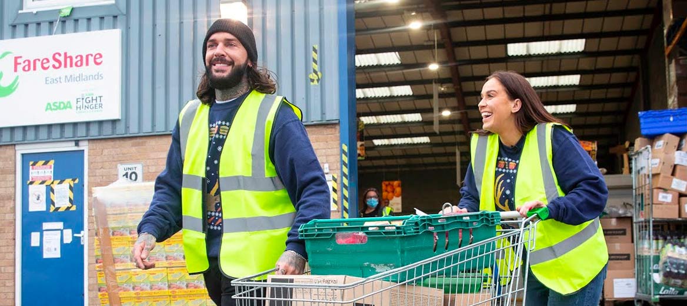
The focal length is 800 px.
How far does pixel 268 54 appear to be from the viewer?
10.3 m

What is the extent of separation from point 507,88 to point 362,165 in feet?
113

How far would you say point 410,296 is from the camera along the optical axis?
2893 millimetres

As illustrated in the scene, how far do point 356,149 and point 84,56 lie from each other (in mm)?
3842

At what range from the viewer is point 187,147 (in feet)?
12.6

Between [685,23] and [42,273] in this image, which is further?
[685,23]

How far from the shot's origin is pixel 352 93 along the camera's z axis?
10141 millimetres

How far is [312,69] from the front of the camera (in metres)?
10.1

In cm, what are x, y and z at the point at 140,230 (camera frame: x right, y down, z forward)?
(-94, 36, 372)

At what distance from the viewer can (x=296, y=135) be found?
3.63 metres

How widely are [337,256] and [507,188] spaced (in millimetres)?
1260

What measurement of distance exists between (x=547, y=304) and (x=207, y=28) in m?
7.49

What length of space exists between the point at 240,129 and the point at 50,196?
25.6 feet

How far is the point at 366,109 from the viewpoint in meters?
30.4

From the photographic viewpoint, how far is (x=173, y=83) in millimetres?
10516

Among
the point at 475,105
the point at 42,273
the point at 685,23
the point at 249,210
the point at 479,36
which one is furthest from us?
the point at 475,105

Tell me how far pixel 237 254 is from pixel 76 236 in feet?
25.3

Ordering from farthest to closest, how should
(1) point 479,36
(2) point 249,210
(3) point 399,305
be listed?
(1) point 479,36
(2) point 249,210
(3) point 399,305

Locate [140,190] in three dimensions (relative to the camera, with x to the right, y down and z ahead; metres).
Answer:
(-2.07, 0.39, 8.20)

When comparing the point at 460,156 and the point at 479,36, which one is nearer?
the point at 479,36

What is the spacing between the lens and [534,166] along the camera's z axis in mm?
3865

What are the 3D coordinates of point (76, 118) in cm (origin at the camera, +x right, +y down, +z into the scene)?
(-353, -46, 1060)

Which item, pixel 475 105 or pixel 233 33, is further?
pixel 475 105
